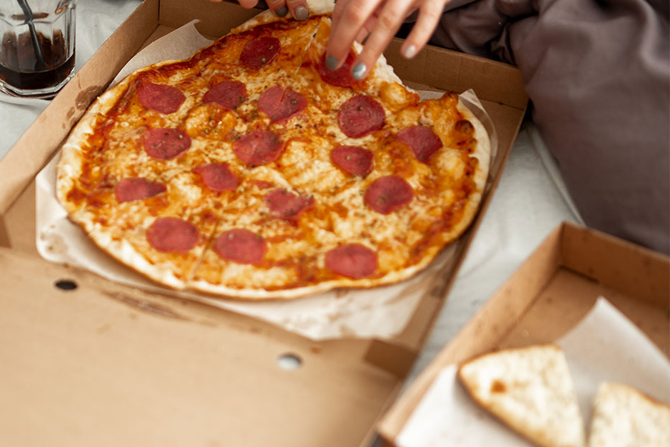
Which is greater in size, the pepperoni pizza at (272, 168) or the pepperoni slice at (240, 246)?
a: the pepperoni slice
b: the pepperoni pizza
b: the pepperoni pizza
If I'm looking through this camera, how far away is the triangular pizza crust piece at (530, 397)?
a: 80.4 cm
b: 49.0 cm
a: 80.4 cm
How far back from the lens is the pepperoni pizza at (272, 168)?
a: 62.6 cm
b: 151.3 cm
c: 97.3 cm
c: 97.3 cm
